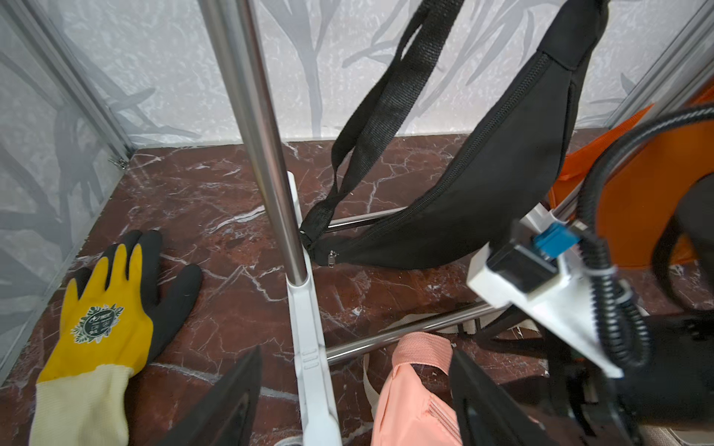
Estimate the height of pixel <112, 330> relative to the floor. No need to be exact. 0.03m
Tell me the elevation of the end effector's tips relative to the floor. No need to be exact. 0.21m
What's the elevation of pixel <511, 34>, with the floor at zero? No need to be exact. 0.18m
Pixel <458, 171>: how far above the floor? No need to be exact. 0.18m
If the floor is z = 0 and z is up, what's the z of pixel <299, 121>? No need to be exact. 0.02m
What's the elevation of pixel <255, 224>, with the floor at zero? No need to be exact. 0.00m
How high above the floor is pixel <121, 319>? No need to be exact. 0.03m
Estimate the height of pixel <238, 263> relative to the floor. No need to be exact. 0.00m
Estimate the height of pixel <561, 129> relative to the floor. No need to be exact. 0.21m
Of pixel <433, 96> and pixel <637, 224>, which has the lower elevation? pixel <433, 96>
